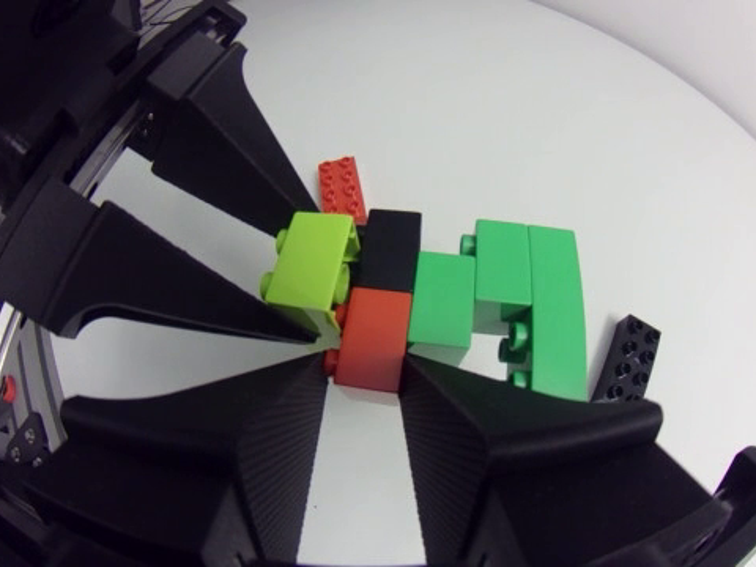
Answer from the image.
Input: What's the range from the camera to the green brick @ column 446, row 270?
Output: 11.1 cm.
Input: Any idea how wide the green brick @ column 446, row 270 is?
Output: 1.8 cm.
